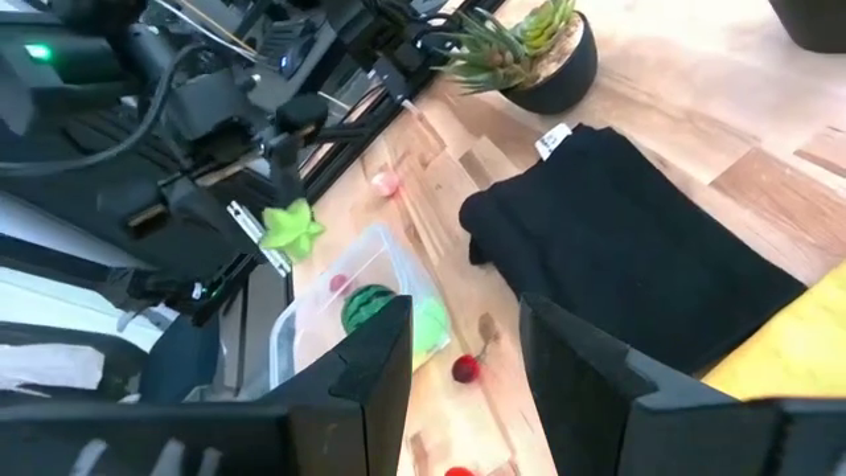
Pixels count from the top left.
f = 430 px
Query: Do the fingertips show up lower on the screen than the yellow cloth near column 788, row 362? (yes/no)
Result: No.
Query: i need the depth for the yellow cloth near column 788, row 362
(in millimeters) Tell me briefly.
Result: About 217 mm.
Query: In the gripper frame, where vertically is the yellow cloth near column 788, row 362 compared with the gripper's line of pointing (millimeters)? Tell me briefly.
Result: Looks like 80 mm down.
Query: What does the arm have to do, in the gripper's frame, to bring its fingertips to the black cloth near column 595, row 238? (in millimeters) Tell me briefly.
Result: Shift 113 mm right, 58 mm down and 207 mm forward.
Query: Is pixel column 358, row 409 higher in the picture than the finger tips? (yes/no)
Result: No.
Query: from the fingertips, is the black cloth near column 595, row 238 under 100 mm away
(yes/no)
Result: No
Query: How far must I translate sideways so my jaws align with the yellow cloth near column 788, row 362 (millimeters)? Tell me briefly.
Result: 172 mm right, more or less.
